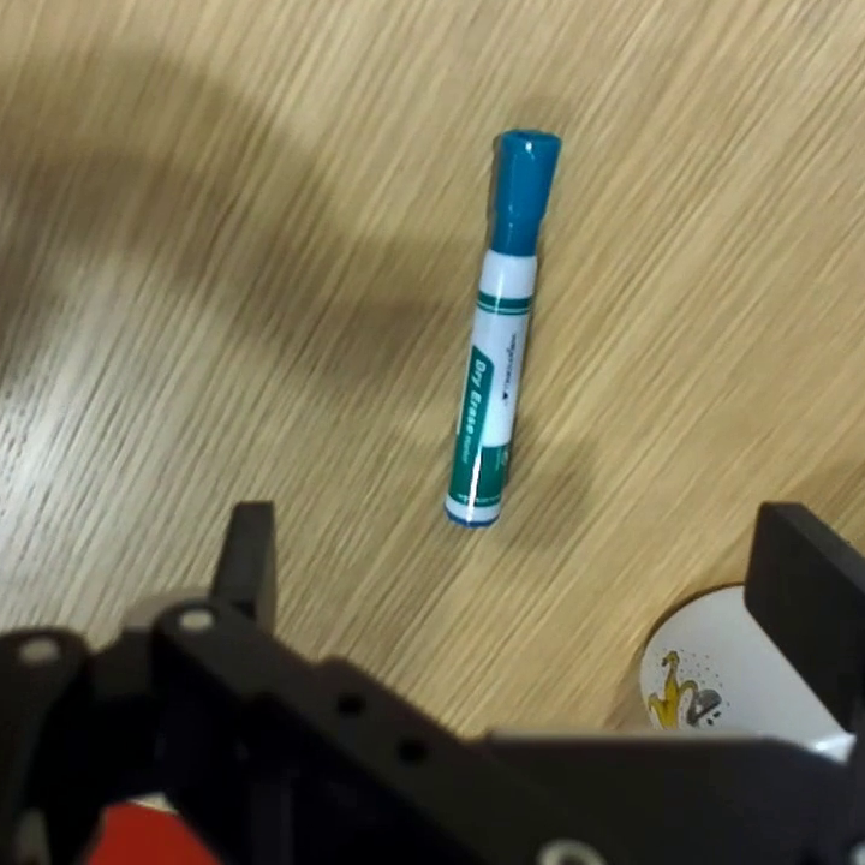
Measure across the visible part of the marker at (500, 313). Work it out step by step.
Physical span ≈ 12.7 cm
Edges: (466, 526), (530, 131)
Span in the image = √((530 - 466)² + (526 - 131)²) = 400 px
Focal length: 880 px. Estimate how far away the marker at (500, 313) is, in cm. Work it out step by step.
Distance from the camera = focal length × physical span / span in the image = 880 × 12.7 / 400 = 27.9 cm
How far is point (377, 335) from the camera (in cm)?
28.5
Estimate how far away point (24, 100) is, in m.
0.245
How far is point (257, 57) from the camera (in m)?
0.245
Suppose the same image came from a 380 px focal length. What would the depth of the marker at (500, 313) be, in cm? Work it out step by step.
Distance from the camera = focal length × physical span / span in the image = 380 × 12.7 / 400 = 12.1 cm
